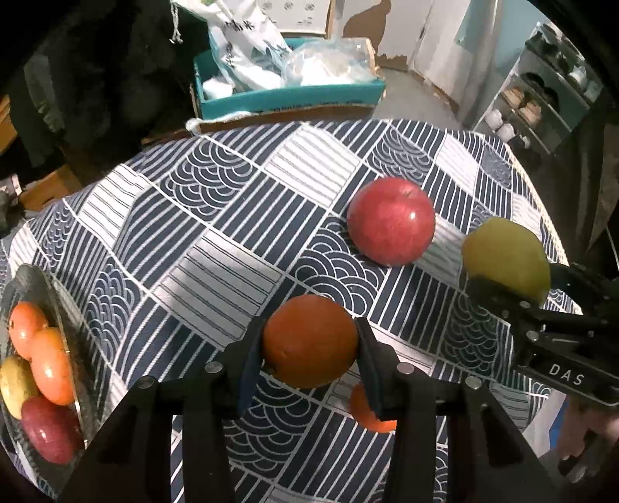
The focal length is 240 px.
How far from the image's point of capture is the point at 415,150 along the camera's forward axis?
24.6cm

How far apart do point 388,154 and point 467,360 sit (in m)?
0.231

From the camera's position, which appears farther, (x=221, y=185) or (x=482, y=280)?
(x=221, y=185)

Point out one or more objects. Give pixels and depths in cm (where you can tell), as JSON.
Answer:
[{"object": "patterned tablecloth", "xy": [217, 231], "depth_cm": 18.1}, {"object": "grey bowl", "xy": [32, 286]}, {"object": "shoe rack", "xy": [542, 101]}, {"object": "red apple", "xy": [391, 220], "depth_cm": 15.4}, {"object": "teal box", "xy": [290, 96], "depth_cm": 32.1}]

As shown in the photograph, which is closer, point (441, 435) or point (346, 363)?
point (346, 363)

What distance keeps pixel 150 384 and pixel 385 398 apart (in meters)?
0.079

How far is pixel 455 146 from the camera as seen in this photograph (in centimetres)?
25.9

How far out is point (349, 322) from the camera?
100 mm

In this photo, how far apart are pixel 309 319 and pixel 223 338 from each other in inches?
3.40

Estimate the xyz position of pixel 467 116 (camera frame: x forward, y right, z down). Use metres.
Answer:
(0.954, 0.928, -0.839)

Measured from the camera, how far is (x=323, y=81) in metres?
0.347

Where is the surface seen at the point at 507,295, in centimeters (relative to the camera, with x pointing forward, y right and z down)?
(9.9, 11.4, 2.0)

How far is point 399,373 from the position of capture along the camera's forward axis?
69mm

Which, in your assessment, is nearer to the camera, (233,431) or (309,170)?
(233,431)

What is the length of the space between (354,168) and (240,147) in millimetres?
116

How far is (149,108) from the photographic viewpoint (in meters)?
0.380

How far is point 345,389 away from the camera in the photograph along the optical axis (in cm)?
15.6

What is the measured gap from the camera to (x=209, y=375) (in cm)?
6.8
